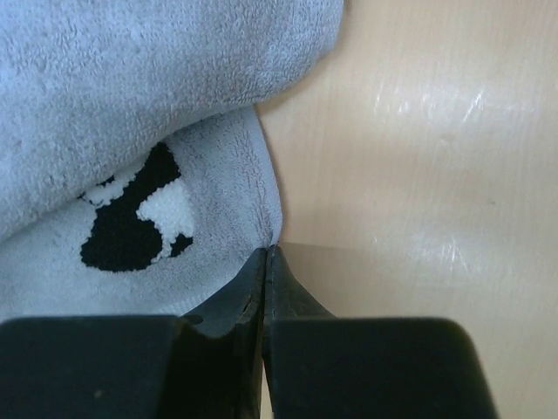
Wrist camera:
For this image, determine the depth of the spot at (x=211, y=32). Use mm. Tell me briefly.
The spot at (x=211, y=32) lies at roughly 102 millimeters from the camera.

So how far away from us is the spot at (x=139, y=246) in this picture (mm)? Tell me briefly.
The spot at (x=139, y=246) has a depth from the camera of 135 millimeters.

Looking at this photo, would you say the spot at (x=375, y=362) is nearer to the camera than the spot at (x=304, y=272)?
yes

